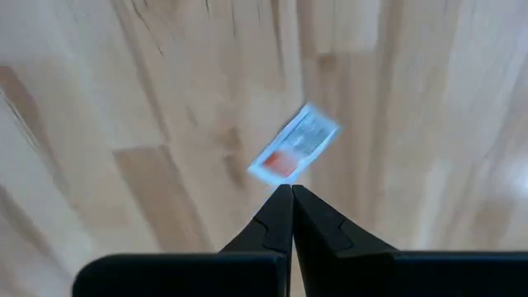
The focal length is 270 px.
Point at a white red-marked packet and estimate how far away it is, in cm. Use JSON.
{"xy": [294, 154], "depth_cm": 18.5}
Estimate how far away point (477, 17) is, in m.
0.146
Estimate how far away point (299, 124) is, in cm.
17.3
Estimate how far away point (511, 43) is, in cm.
15.3
